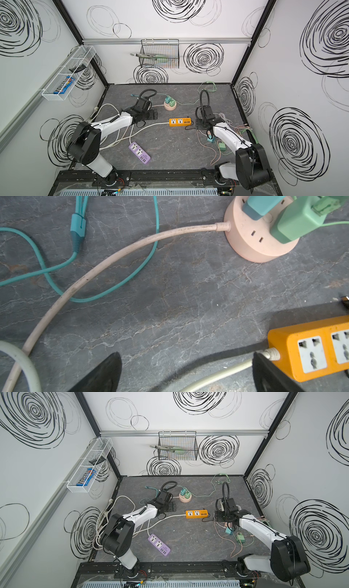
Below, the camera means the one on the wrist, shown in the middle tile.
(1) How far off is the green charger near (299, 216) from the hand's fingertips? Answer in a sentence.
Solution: The green charger near (299, 216) lies roughly 17 centimetres from the fingertips.
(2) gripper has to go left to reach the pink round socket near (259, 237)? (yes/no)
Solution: no
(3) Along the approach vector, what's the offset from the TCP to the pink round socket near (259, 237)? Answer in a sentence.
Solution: Depth-wise, along the approach, the pink round socket near (259, 237) lies in front of the fingers by 12 centimetres.
